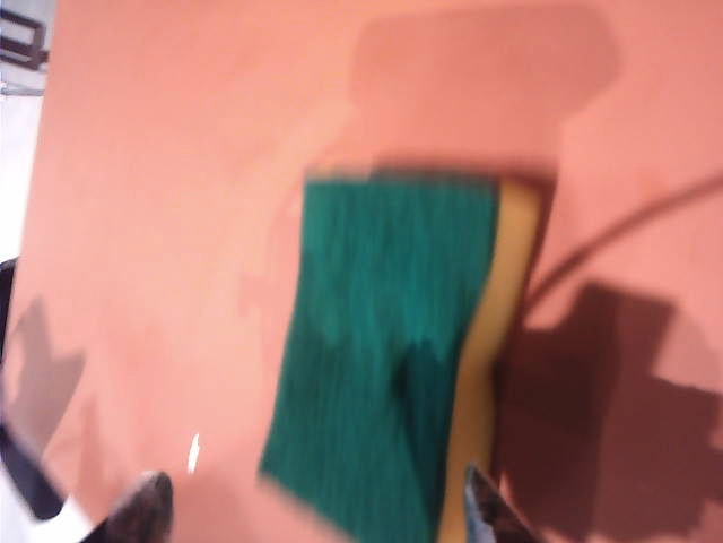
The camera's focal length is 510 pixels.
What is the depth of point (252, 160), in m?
0.239
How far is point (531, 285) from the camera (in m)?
0.150
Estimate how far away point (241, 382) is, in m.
0.235
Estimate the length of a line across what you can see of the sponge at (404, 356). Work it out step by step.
Real size ≈ 6.8 cm
Endpoints: (287, 337), (490, 370)
Apparent size = sqrt((490 - 287)^2 + (370 - 337)^2) = 206 px
